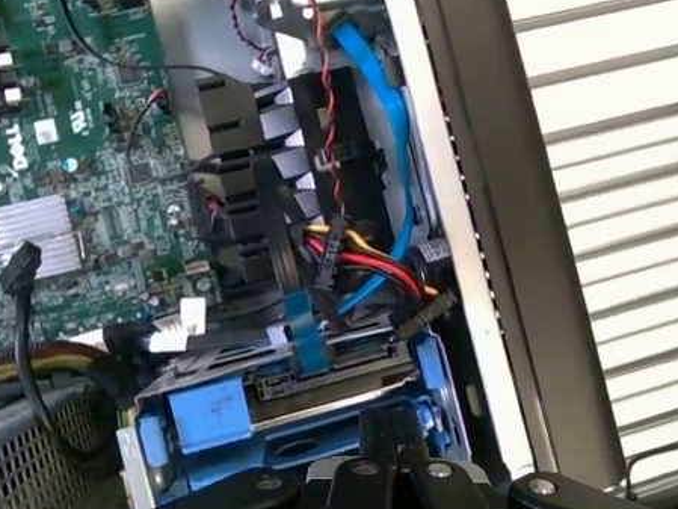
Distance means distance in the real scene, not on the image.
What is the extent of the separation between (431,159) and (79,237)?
0.225 meters

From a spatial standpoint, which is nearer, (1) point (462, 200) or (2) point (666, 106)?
(1) point (462, 200)

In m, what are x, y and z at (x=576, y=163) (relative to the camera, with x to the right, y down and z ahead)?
(0.163, -0.062, 0.405)

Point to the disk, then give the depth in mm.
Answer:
[320,393], 226 mm

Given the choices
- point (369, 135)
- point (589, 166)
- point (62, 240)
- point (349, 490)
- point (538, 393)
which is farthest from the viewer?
point (589, 166)

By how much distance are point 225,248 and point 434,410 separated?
17.1 centimetres

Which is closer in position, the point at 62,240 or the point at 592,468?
the point at 592,468

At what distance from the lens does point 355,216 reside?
27.5cm

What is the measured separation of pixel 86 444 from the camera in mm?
306

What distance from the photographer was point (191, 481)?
0.219 m

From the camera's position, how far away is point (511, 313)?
0.701 feet

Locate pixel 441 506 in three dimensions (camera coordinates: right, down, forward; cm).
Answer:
(1.7, 4.1, 9.6)

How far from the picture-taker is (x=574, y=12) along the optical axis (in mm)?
406

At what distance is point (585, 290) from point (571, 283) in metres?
0.203

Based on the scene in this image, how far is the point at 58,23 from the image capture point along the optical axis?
13.90 inches

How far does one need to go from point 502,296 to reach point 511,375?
0.093 feet

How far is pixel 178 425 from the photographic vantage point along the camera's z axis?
0.215 m

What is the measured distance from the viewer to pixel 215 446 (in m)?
0.215
